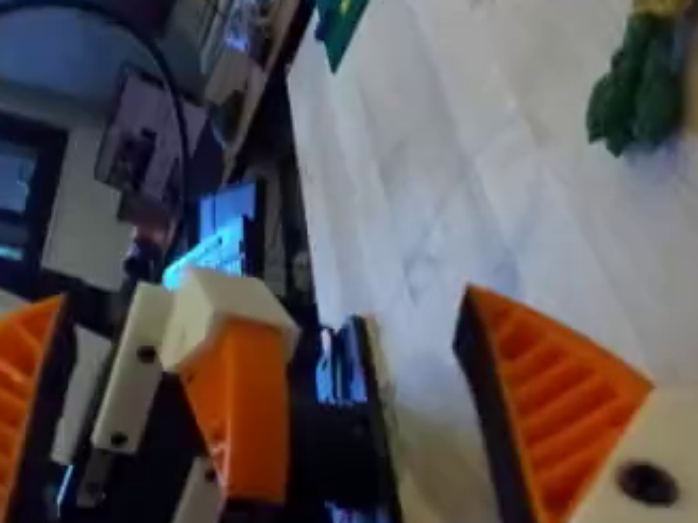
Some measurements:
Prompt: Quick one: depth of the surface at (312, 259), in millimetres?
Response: 707 mm

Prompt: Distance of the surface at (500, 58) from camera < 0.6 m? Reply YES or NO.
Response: YES

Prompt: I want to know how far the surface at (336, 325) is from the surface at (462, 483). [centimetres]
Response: 22.4 cm

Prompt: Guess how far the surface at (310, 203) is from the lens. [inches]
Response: 29.4 in

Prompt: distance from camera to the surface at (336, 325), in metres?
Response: 0.620 m

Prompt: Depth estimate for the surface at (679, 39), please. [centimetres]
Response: 34.1 cm

